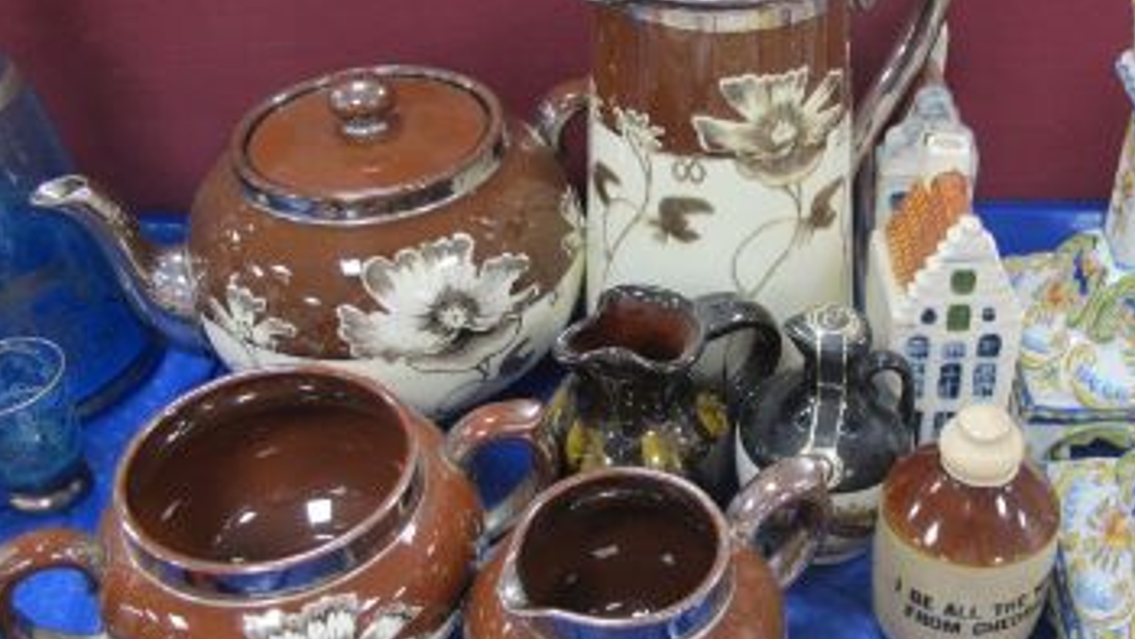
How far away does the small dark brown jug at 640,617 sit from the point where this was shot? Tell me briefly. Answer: Around 629 millimetres.
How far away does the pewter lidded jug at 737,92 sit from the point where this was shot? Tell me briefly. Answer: Around 705 millimetres.
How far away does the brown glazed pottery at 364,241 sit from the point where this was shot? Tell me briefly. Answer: Around 713 millimetres.
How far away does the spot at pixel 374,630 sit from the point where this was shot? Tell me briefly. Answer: Around 651 millimetres.
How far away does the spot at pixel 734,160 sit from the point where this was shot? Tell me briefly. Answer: Around 721 millimetres.
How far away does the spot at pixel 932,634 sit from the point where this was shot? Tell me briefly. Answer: Around 714 millimetres.
